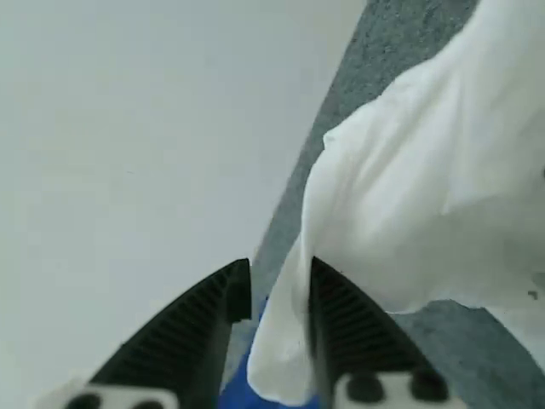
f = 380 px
Input: Work out how far pixel (161, 77) is from the camera's viewpoint. Give it in inches.
Output: Pixel (161, 77) sits 13.5 inches from the camera.
Input: How far away does pixel (474, 394) sit from the point where this was shot in inches?
Output: Along the camera's viewing axis, pixel (474, 394) is 8.0 inches out.
Input: Estimate the true distance between pixel (161, 77) and pixel (474, 394). Give it in inches.
Output: The Euclidean distance from pixel (161, 77) to pixel (474, 394) measures 12.9 inches.
Input: What's the distance to pixel (193, 157) from the camera position in inches?
Output: Along the camera's viewing axis, pixel (193, 157) is 14.7 inches out.
Input: What's the camera's distance to pixel (199, 222) in inches?
Output: From the viewpoint of this photo, pixel (199, 222) is 15.6 inches away.
Input: I'm checking: pixel (34, 352) further than 33 inches from the camera? Yes or no?
Output: No
Input: What's the range from the camera to pixel (79, 90) in inches?
Output: Pixel (79, 90) sits 12.7 inches from the camera.
